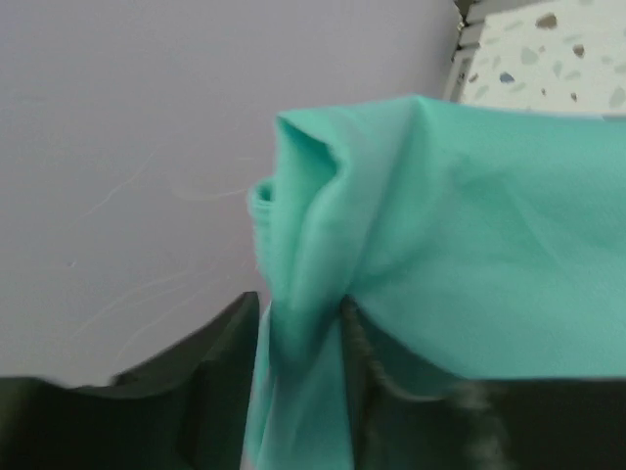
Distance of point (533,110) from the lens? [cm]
32.6
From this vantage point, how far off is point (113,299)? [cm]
23.0
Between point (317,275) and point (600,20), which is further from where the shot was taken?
point (600,20)
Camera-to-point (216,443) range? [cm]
8.3
